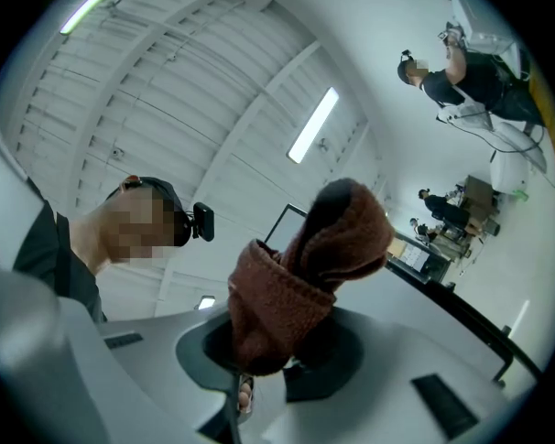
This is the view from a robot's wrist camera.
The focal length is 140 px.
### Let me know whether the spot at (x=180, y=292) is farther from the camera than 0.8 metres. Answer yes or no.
Yes

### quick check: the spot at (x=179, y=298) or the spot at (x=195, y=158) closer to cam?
The spot at (x=195, y=158)

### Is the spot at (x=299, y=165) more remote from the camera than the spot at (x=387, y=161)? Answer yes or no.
No

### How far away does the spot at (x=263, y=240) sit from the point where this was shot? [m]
2.21 metres

